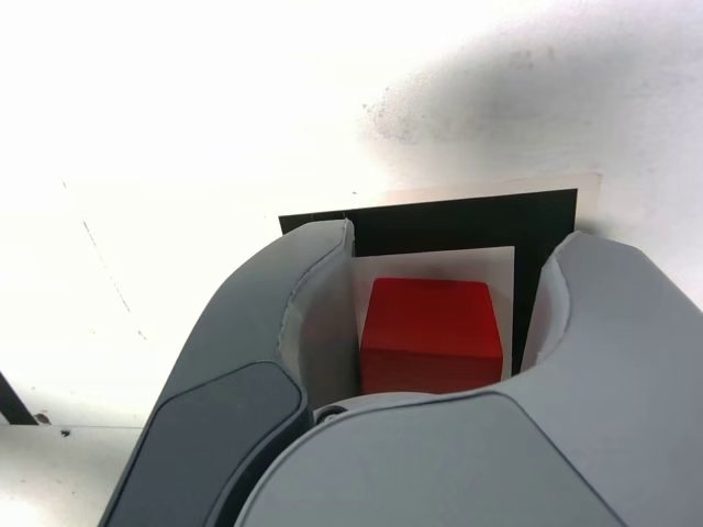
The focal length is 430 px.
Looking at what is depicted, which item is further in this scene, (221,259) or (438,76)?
(221,259)

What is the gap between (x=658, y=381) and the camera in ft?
0.200

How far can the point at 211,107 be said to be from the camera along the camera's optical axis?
13.6 centimetres

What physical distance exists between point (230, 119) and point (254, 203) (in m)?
0.029

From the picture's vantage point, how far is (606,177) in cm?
12.8

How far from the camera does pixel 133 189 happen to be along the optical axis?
0.509 feet

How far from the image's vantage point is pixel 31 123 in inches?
5.86

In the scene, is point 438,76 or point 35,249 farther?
point 35,249

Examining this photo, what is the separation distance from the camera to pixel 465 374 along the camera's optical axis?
121 mm

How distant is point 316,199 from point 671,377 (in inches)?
4.30

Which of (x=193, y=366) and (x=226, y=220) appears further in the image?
(x=226, y=220)

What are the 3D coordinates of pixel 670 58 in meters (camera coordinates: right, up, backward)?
(0.084, 0.054, -0.111)

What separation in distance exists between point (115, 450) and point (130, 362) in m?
0.074

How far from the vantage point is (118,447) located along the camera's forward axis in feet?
0.770

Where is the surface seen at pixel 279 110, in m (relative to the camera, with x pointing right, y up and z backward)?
(-0.021, 0.048, -0.134)

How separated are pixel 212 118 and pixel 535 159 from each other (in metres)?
0.102

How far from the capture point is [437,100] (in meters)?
0.125

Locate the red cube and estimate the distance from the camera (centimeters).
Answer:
[430, 334], 12.7 centimeters
